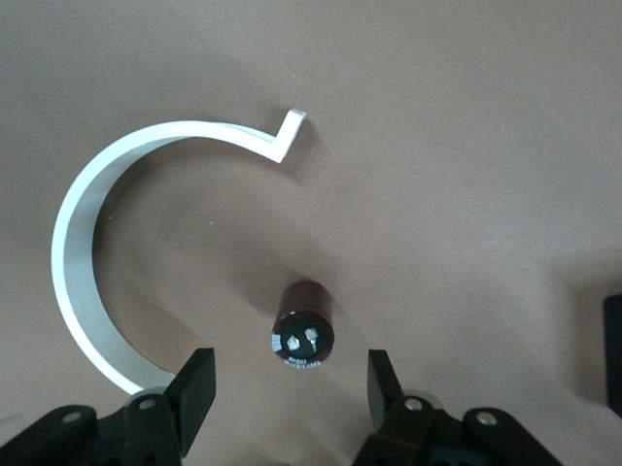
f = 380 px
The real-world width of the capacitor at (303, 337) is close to 25 millimeters.
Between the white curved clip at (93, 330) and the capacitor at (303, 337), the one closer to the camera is the capacitor.
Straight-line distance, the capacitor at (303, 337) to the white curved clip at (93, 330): 122 millimeters.
